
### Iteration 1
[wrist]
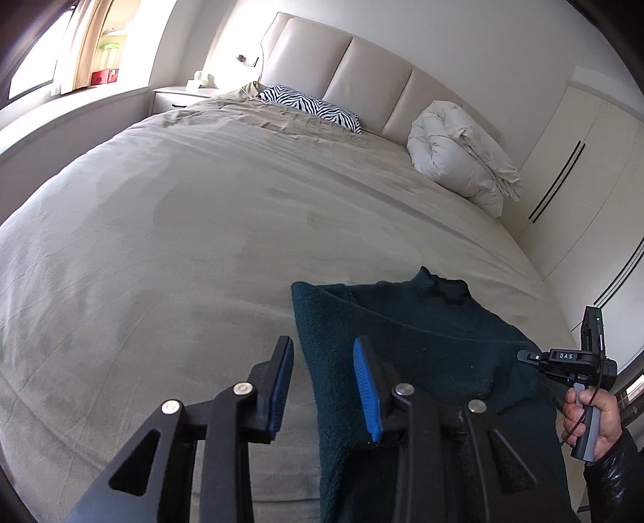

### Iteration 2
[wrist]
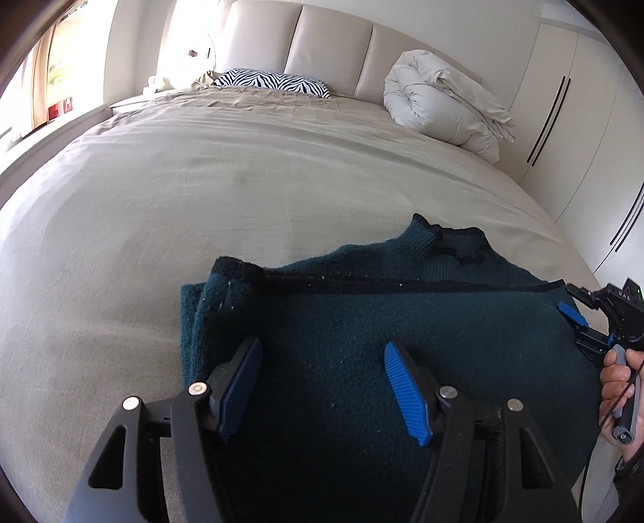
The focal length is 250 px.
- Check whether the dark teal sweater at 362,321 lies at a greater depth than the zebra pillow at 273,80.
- No.
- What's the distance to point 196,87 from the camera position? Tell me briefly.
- About 78.3 centimeters.
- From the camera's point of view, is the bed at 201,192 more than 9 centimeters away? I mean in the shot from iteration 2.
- Yes.
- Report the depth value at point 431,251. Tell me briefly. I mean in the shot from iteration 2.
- Its depth is about 19.6 centimeters.
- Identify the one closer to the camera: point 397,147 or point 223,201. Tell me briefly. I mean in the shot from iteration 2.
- Point 223,201 is the nearer one.
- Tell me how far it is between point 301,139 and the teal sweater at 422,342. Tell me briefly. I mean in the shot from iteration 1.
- They're about 68.4 centimeters apart.
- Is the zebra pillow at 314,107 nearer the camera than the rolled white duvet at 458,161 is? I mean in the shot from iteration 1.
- No.
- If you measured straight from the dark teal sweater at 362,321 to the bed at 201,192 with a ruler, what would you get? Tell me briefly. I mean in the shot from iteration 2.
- Around 17.8 centimeters, point to point.
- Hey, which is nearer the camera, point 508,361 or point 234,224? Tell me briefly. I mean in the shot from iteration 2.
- Looks like point 508,361.
